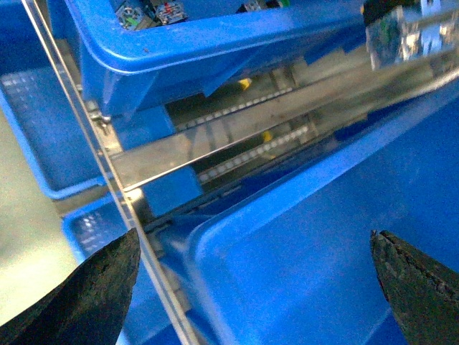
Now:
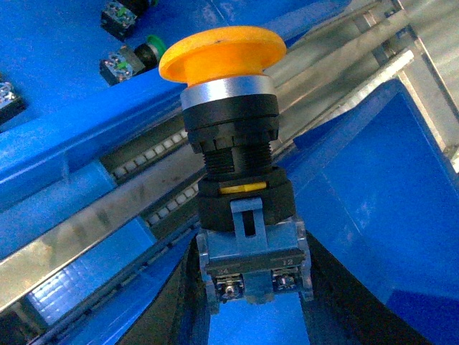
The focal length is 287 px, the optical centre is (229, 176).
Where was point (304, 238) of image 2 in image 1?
on the gripper
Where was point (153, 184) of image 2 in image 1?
[264, 116]
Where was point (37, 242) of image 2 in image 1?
[182, 134]
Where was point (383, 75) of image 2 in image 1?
[439, 83]
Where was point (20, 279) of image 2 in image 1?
[168, 159]
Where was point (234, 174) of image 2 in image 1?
moved
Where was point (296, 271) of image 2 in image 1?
on the gripper
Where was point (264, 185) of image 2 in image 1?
moved
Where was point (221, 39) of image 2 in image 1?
out of view
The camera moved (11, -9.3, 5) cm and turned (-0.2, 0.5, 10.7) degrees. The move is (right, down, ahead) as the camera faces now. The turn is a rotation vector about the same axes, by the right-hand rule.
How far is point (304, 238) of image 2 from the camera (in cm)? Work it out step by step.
Same point in image 1: it moves with the camera, so can't triangulate
Depth by eye ≈ 8.3 cm
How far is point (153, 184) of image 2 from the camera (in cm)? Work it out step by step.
Same point in image 1: (264, 116)
Lens distortion: small
Corrected for the turn = (264, 116) rotated by (0.2, -0.5, -10.7) degrees = (250, 110)
Shift in x = 250 - 153 = 97 px
Pixels from centre = 250 - 229 = 21 px
Depth = (focal length · move right - pixels from centre · move ahead) / shift = (287 · 11 - 21 · 5) / 97 = (3157 - 105) / 97 = 3052 / 97 = 31.5 cm
